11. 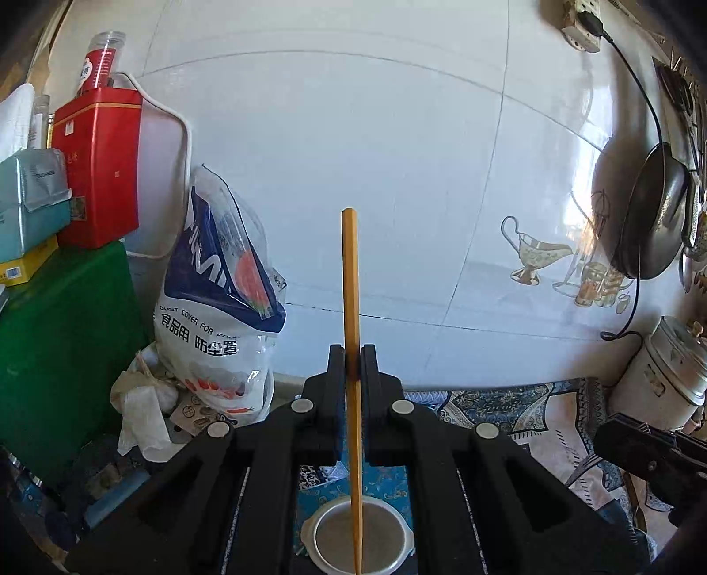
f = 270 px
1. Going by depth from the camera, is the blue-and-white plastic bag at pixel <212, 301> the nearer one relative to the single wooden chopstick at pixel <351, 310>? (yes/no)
No.
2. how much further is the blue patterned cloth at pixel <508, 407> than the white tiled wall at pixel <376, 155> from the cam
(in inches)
5.8 inches.
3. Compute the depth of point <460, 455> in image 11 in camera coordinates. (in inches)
2.5 inches.
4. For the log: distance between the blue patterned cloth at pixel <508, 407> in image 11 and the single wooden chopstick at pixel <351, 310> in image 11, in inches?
17.6 inches.
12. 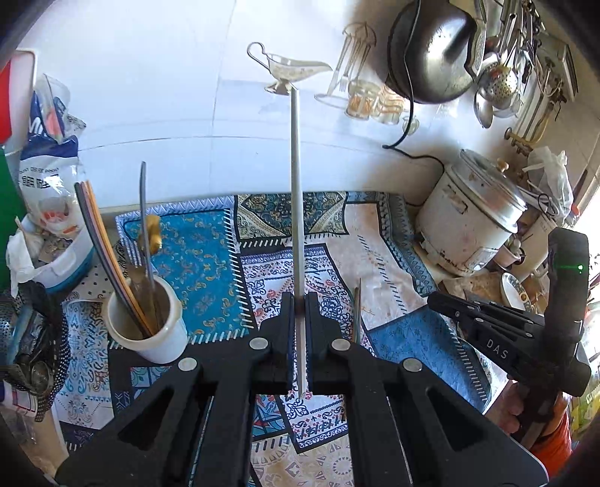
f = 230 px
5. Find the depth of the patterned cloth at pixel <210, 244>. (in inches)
15.5 inches.
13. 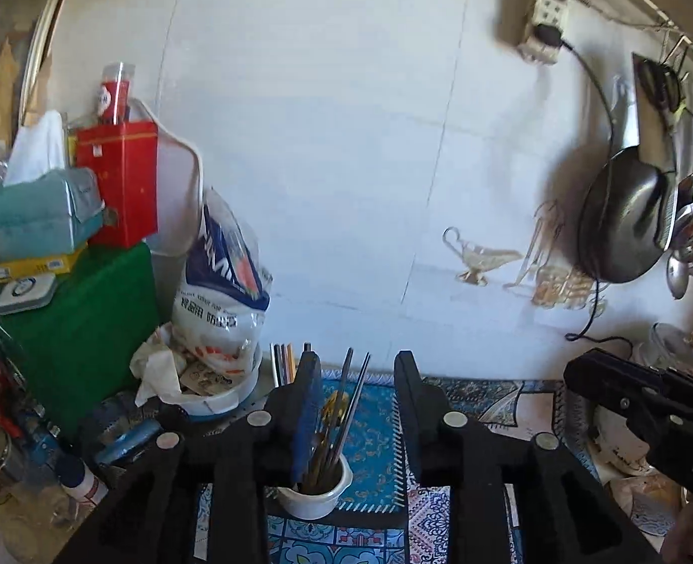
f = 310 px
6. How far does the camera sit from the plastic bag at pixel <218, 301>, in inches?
15.0 inches.
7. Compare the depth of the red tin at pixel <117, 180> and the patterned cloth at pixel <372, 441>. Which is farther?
The patterned cloth.
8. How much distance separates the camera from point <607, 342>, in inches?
18.5 inches.
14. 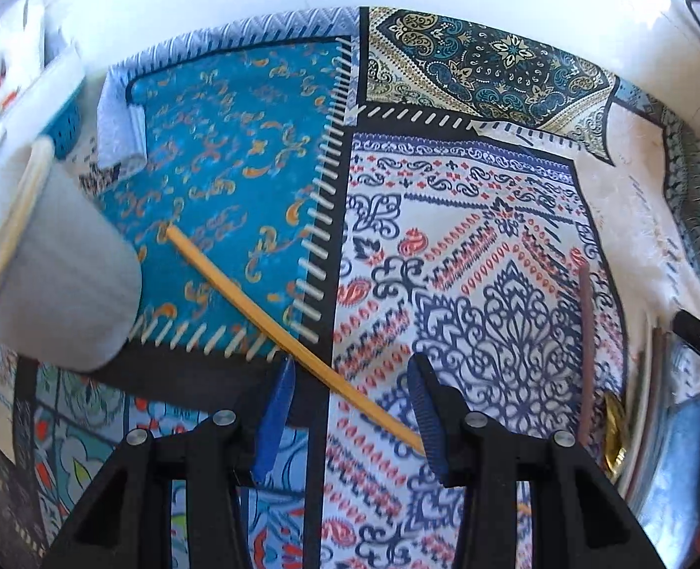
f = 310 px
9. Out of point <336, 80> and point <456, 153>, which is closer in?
Point <456, 153>.
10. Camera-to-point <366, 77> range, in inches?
8.2 inches.
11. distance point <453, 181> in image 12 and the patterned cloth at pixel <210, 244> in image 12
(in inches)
20.9 inches.
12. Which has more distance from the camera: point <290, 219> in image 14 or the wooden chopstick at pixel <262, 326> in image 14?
Point <290, 219> in image 14.
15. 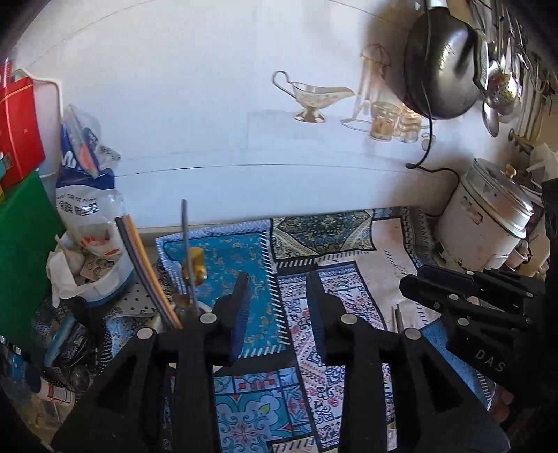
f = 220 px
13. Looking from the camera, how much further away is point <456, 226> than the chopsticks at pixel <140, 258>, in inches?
7.7 inches.
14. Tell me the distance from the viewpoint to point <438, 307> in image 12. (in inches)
7.1 inches.
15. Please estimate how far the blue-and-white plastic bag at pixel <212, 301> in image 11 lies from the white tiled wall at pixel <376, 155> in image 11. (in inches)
8.1 inches.
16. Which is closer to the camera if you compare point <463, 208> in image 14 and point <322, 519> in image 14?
Point <322, 519> in image 14.
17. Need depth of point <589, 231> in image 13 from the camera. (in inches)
13.1 inches.
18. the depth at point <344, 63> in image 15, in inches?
9.8 inches.
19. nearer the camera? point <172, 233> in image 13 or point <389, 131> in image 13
Point <389, 131> in image 13.
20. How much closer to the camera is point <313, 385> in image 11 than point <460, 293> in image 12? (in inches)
14.0 inches.
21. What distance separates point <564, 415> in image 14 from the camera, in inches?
4.5 inches.
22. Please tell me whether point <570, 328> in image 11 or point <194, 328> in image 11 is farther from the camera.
Point <570, 328> in image 11.
